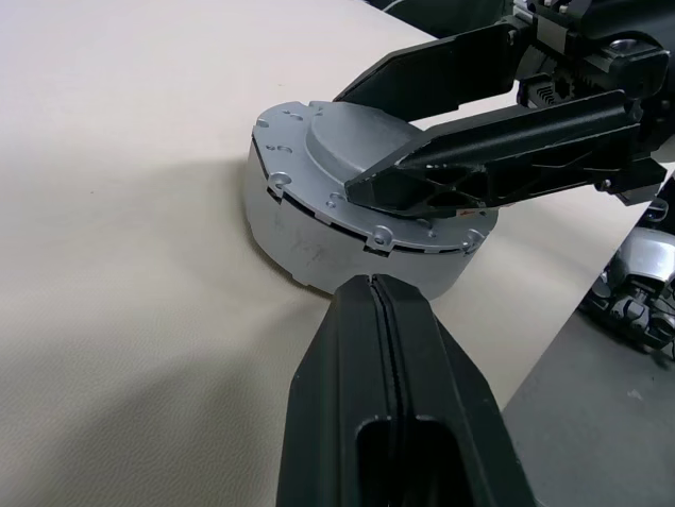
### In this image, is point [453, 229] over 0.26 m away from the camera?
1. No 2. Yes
1

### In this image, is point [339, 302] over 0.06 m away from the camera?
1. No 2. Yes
2

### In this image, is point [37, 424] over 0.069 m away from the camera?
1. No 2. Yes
2

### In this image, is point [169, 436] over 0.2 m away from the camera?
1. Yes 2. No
2

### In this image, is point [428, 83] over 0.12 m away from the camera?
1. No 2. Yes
2

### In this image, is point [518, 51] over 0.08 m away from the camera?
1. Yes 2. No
1

